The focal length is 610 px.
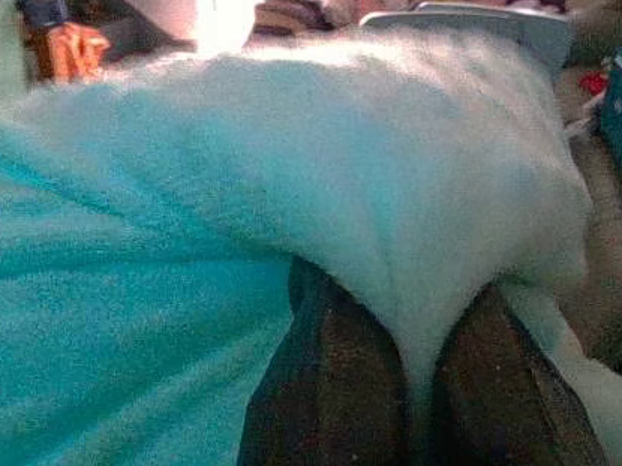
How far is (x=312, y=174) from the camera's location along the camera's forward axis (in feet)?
0.273

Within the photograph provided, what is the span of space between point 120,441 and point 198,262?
0.029m

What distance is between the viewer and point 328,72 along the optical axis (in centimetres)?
10.2

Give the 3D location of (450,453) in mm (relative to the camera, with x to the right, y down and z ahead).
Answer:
(15, 23, 65)

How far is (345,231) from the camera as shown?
2.99 inches

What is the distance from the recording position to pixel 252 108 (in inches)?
3.89

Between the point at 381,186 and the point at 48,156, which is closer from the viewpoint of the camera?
the point at 381,186

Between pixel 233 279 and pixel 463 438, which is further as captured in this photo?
pixel 233 279

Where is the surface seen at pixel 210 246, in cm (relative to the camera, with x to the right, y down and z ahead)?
(-1.6, 0.2, 9.6)

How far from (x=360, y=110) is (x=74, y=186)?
0.049 meters

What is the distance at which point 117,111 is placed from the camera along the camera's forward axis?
0.367 feet

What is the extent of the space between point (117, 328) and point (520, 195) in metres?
0.064

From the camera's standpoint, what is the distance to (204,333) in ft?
0.322

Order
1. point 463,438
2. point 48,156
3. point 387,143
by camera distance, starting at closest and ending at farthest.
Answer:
point 463,438
point 387,143
point 48,156

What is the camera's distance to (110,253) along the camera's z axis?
0.322 feet

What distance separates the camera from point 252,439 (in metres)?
0.067

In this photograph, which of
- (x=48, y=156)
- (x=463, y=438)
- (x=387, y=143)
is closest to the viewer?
(x=463, y=438)

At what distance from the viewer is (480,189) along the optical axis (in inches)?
3.19

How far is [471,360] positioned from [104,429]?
0.057 meters

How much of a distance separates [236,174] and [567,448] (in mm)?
56

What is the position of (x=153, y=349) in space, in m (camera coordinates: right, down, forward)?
(-0.025, 0.018, 0.097)

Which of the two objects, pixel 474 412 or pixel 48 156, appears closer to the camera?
pixel 474 412

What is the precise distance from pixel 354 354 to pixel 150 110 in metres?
0.064
